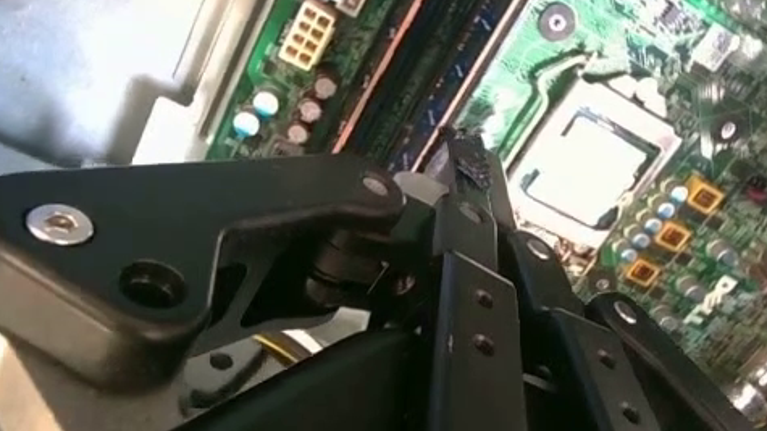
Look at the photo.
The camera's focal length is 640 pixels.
How far should the jaws open to grab the square processor socket located at [598, 152]? Measure in cm. Return JSON. Answer: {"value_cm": 5.4}
Is the square processor socket located at [598, 152] nearer to the camera than the green motherboard located at [486, 52], or the other way round? Return JSON. Answer: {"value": "green motherboard"}
